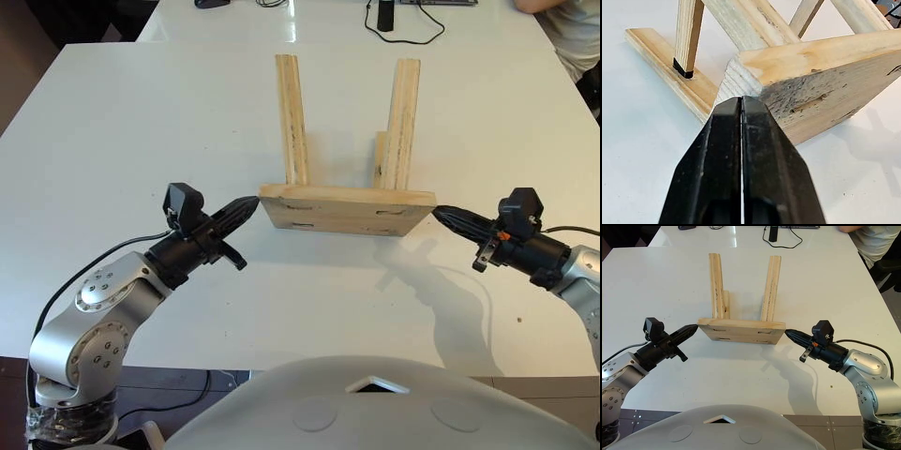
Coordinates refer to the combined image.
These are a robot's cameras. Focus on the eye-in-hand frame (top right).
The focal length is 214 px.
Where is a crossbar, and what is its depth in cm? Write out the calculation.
Location: (688, 25)
Endpoints: (676, 25), (700, 28)
Span in the image = sqrt((700 - 676)^2 + (28 - 25)^2) = 24 px
True span ≈ 2.2 cm
Depth = focal length * true span / span in the image = 214 * 2.2 / 24 = 19.6 cm
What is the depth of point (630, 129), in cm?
19.2
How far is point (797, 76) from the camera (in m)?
0.100
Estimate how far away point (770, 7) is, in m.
0.133
